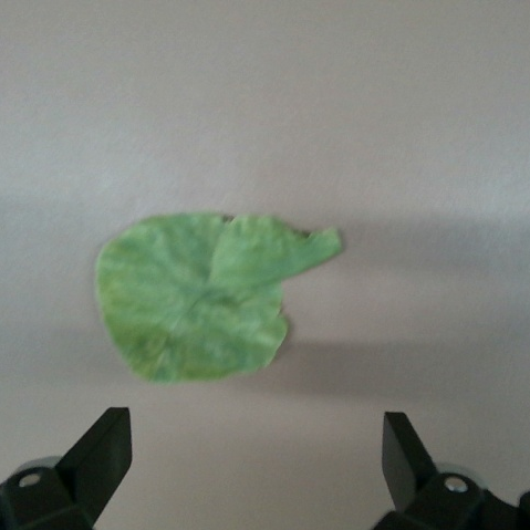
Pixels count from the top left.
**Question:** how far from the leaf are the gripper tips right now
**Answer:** Around 121 mm

